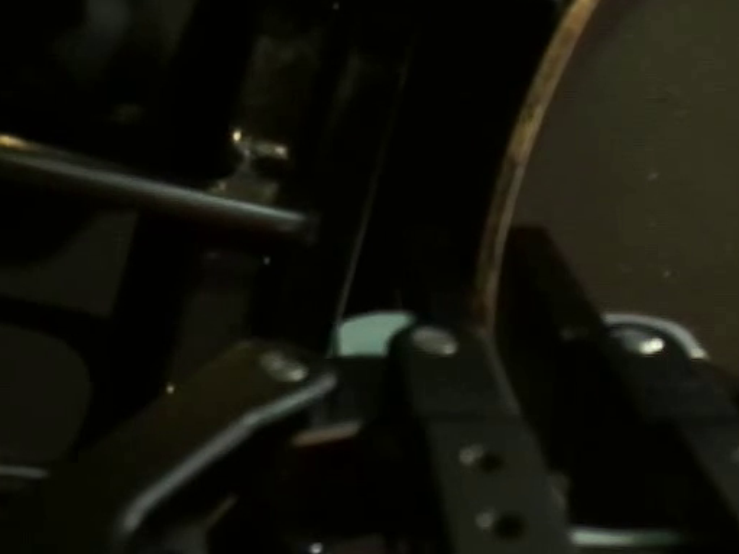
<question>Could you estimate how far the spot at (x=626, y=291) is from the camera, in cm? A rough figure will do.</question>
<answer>17 cm</answer>
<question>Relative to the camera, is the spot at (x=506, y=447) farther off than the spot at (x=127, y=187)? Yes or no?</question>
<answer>no</answer>
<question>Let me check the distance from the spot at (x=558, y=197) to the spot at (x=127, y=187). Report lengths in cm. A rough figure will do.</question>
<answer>7 cm</answer>
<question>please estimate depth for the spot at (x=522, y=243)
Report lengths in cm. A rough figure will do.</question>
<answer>16 cm</answer>
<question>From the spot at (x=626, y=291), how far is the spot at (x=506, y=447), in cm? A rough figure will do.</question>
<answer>8 cm</answer>
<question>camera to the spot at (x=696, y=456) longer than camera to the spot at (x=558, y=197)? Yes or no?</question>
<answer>no</answer>
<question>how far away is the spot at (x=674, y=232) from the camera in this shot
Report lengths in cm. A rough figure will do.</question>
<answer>17 cm</answer>
